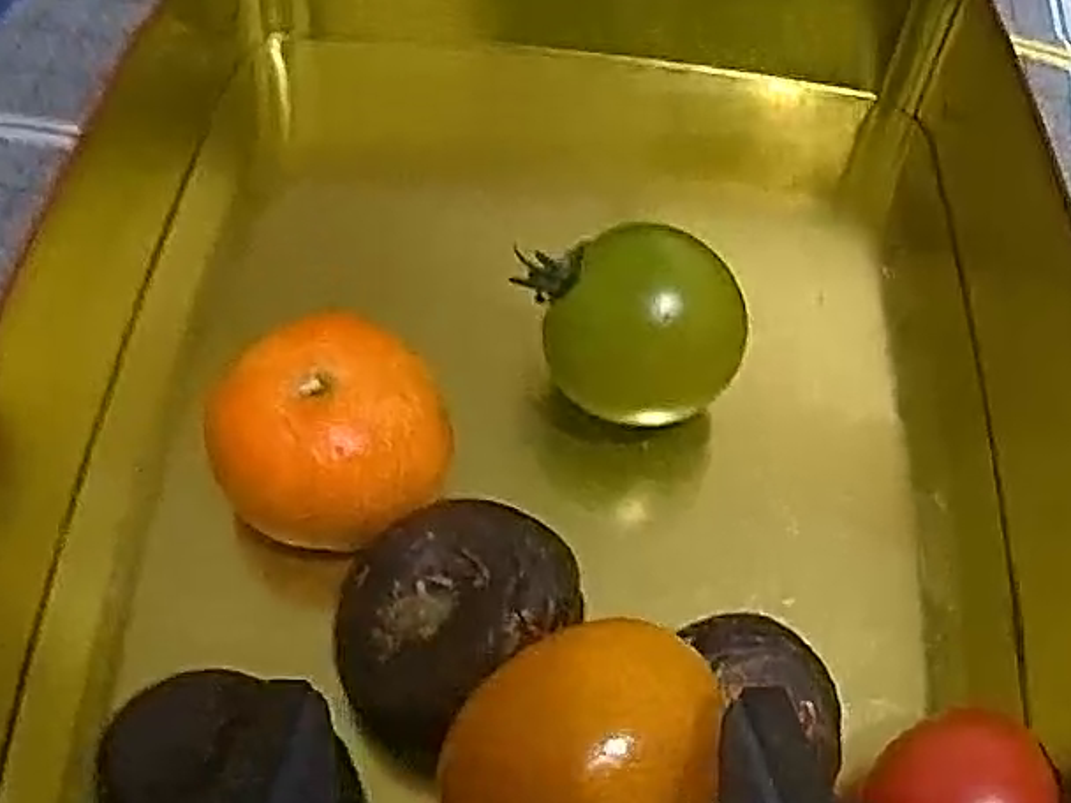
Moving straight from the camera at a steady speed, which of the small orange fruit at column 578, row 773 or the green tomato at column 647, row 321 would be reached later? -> The green tomato.
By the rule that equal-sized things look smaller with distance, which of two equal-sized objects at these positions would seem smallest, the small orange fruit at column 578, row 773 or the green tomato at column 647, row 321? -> The green tomato.
